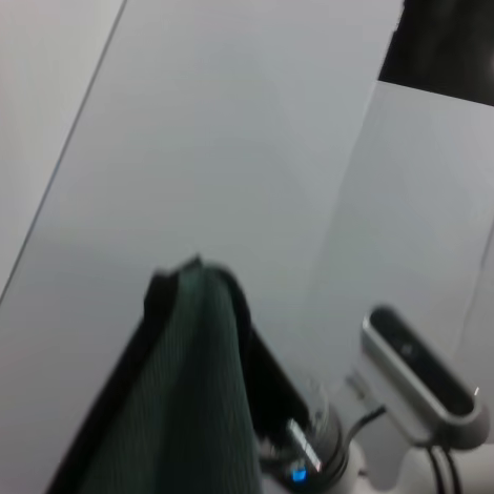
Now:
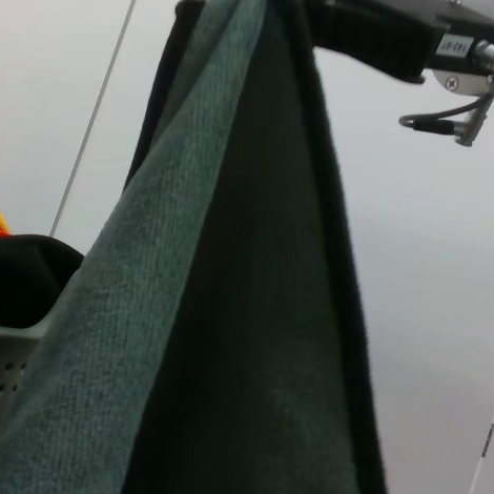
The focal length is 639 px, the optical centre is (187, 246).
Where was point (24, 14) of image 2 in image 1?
out of view
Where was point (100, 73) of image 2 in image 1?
out of view
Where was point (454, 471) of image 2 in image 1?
out of view
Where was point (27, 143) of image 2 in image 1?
out of view
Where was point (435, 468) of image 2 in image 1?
out of view
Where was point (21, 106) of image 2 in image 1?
out of view
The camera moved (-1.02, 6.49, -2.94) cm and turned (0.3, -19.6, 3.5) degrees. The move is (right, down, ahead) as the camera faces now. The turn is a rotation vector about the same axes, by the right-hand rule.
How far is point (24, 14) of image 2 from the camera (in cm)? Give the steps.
Match in image 1: out of view, so can't triangulate
Depth ≈ 58.0 cm
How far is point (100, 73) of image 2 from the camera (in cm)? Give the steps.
Match in image 1: out of view, so can't triangulate
Depth ≈ 64.6 cm
